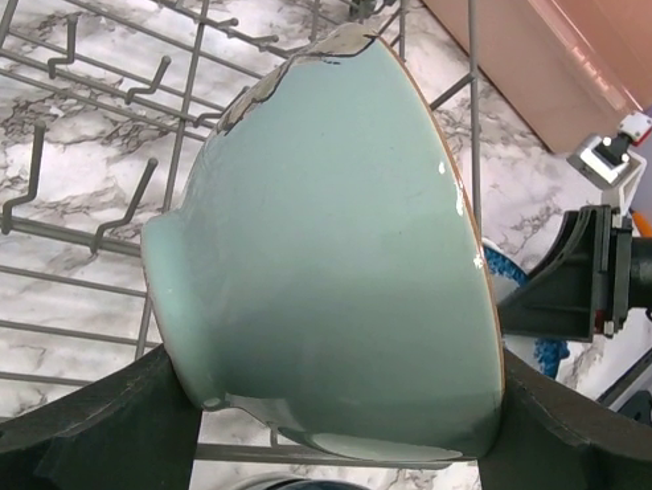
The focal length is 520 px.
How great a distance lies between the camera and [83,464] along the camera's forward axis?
0.080 m

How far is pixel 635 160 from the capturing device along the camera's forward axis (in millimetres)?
380

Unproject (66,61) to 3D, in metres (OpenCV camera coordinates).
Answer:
(-0.178, -0.126, 0.375)

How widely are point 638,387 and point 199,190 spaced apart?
0.629 m

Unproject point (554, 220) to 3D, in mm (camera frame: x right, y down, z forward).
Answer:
(271, -29, 599)

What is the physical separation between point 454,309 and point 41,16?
400 mm

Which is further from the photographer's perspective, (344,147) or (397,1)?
(397,1)

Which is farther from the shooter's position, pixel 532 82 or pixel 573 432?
pixel 532 82

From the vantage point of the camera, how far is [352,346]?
98 millimetres

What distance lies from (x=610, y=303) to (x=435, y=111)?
0.920 ft

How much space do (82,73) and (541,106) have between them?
473 millimetres

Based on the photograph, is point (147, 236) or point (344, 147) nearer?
point (344, 147)

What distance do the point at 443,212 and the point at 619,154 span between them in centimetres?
35.9

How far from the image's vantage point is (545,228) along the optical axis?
586mm

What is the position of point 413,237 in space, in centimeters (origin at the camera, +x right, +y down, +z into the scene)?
(1.5, -0.1, 9.1)

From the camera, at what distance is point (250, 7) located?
0.475 m

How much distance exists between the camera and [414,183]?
0.092 meters

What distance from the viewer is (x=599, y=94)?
527 mm

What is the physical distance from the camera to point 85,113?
37.2cm

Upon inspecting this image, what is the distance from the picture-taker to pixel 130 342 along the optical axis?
0.334 meters

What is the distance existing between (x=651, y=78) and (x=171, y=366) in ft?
1.859

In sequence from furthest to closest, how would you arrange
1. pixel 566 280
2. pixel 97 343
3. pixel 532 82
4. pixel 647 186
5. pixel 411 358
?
1. pixel 647 186
2. pixel 532 82
3. pixel 566 280
4. pixel 97 343
5. pixel 411 358

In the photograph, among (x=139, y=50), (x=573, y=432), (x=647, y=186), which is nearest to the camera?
(x=573, y=432)
